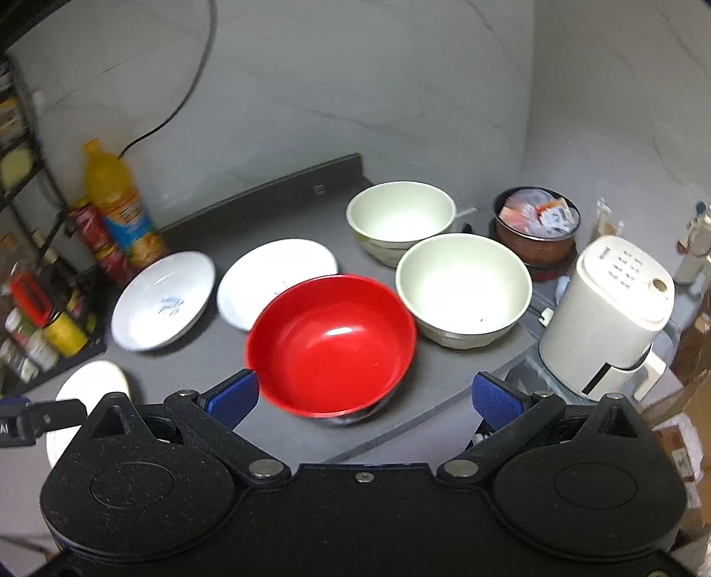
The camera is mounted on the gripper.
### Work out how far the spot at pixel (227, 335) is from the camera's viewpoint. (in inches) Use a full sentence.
Along the camera's viewing axis, the spot at pixel (227, 335) is 16 inches out.

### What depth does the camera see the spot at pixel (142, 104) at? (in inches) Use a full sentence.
The spot at pixel (142, 104) lies at roughly 15 inches from the camera.

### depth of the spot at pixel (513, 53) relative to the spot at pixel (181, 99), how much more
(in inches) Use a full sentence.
The extra depth of the spot at pixel (513, 53) over the spot at pixel (181, 99) is 7 inches.

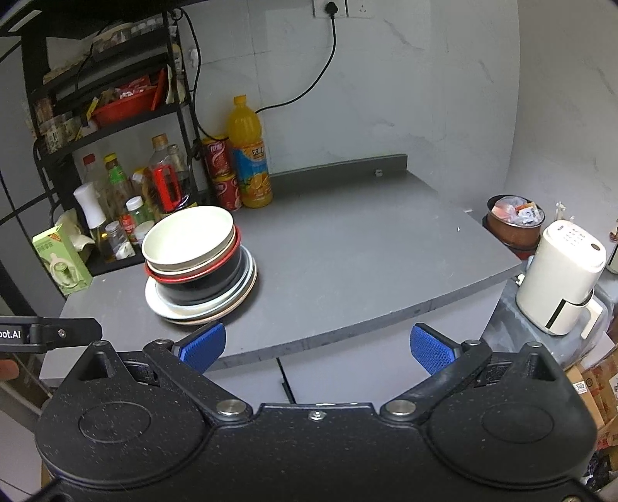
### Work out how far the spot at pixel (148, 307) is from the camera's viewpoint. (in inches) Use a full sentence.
Along the camera's viewing axis, the spot at pixel (148, 307) is 18 inches out.

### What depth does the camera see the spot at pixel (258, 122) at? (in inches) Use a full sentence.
The spot at pixel (258, 122) lies at roughly 24 inches from the camera.

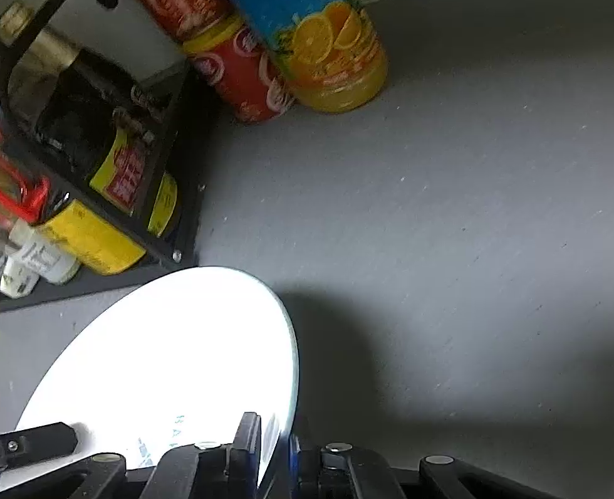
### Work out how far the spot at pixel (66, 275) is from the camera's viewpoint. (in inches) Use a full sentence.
Along the camera's viewing axis, the spot at pixel (66, 275) is 15 inches out.

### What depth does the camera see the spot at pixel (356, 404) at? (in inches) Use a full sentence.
The spot at pixel (356, 404) lies at roughly 9 inches from the camera.

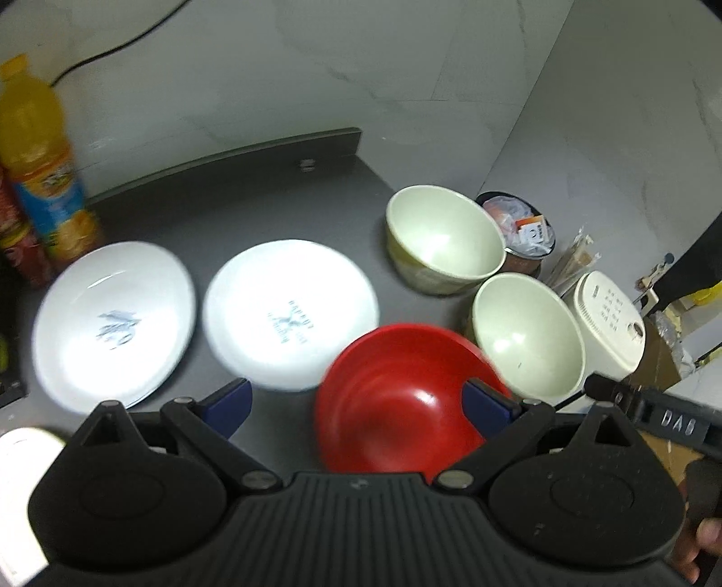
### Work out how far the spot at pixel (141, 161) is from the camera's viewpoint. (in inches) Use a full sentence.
Along the camera's viewing axis, the spot at pixel (141, 161) is 13 inches out.

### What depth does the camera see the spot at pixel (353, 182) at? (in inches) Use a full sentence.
The spot at pixel (353, 182) lies at roughly 19 inches from the camera.

